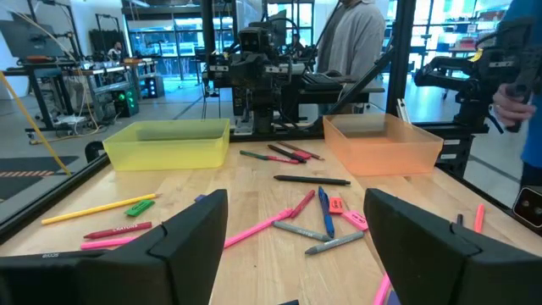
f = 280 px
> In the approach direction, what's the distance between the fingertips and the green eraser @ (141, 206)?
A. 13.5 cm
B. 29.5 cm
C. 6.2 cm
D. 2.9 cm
B
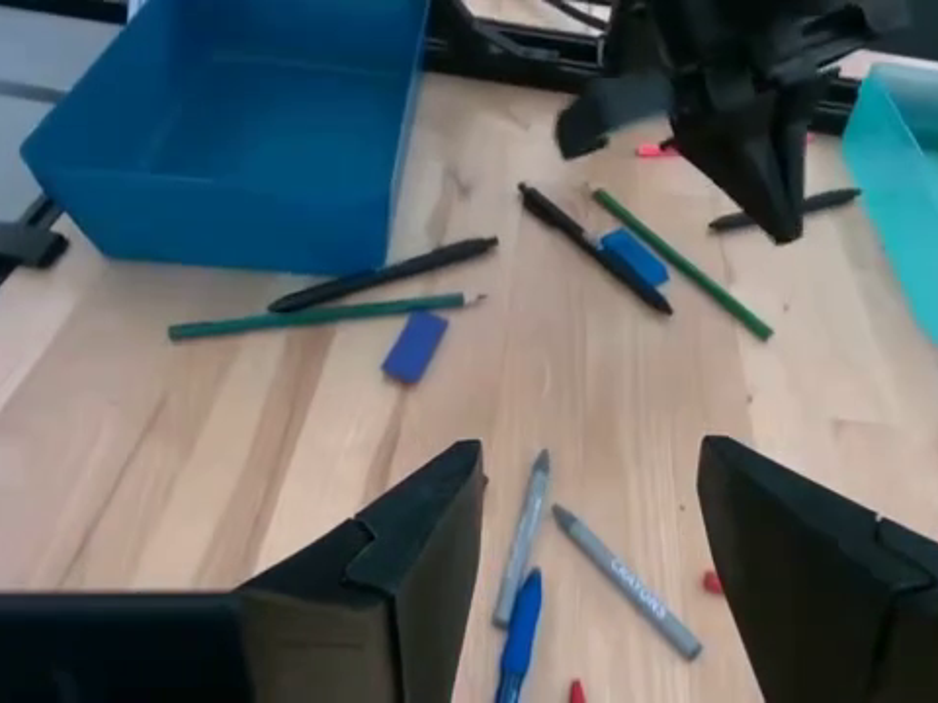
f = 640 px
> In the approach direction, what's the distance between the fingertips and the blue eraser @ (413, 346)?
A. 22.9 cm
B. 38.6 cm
A
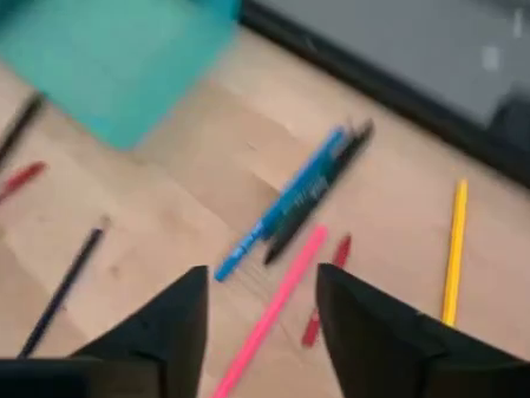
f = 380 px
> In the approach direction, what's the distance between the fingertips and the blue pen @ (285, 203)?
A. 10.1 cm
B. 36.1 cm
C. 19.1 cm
C
